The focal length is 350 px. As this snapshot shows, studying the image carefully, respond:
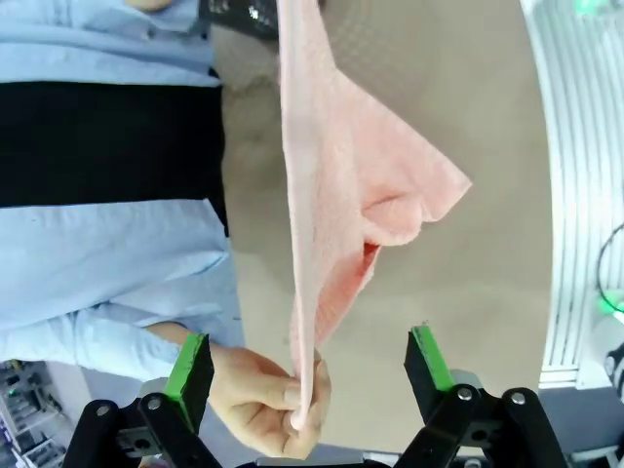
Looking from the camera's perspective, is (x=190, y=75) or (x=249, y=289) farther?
(x=249, y=289)

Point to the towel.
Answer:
[322,195]

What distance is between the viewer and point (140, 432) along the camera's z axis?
9.1 cm

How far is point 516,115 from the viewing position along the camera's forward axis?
465 mm

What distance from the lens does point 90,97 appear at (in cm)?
43.0

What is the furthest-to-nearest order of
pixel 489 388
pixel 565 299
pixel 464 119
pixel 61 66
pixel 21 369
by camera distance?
pixel 21 369 → pixel 565 299 → pixel 489 388 → pixel 464 119 → pixel 61 66

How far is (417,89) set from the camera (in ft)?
1.698

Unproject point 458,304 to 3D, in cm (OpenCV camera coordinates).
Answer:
(24.8, 10.9, 55.0)

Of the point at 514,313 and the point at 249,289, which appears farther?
the point at 249,289

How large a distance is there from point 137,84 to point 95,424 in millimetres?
554

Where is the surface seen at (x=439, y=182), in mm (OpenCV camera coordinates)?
(204, -90, 532)

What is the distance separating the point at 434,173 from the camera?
0.532 m

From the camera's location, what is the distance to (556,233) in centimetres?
59.0

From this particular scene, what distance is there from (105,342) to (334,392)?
450 mm

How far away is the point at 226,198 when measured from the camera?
0.689 metres

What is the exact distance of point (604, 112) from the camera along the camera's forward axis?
50.2cm

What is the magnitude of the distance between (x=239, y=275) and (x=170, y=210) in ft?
0.661

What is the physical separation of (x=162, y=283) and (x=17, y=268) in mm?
251
